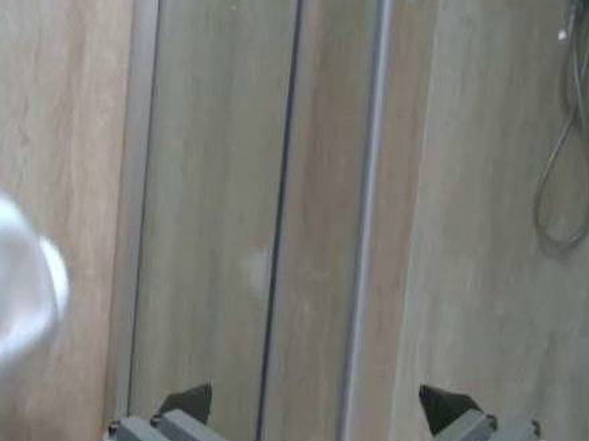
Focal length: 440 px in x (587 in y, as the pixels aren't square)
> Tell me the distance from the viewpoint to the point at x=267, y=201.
About 49.7 cm from the camera.
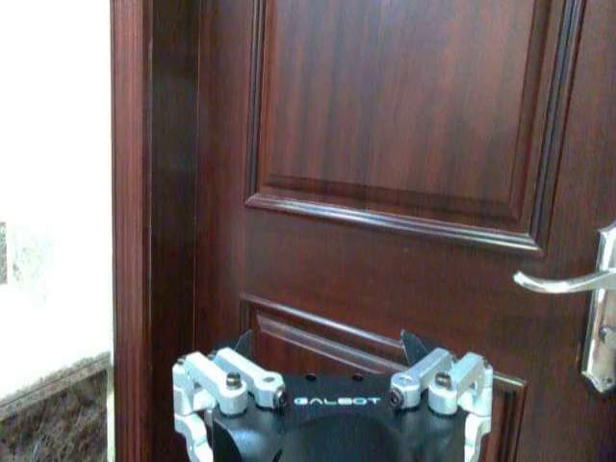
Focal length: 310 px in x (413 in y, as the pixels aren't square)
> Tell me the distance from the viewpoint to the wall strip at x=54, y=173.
About 65.2 cm from the camera.
